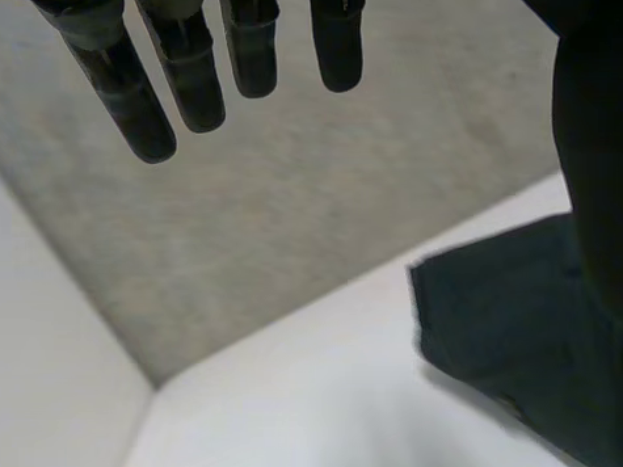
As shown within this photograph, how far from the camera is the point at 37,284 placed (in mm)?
642

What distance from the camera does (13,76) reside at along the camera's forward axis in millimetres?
671

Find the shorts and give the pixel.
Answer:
(505,310)

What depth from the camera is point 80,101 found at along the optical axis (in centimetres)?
68.2

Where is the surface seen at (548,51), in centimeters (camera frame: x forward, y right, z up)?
(69.3, 32.5, 24.9)

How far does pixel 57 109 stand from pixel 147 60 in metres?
0.131

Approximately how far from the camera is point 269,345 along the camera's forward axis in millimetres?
688

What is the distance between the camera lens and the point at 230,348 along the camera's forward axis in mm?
754

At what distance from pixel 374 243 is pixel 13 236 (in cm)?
46.3

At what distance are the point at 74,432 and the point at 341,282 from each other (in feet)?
1.257

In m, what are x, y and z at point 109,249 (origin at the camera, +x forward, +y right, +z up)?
(0.726, -0.276, -0.023)

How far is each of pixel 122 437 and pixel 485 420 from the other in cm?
45.6

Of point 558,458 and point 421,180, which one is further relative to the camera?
point 421,180

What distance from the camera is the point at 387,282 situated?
0.673 meters

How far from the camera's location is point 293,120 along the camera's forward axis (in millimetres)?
698

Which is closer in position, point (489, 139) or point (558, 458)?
point (558, 458)

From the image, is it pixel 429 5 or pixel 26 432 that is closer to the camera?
pixel 26 432

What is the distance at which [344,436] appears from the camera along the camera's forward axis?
0.425m
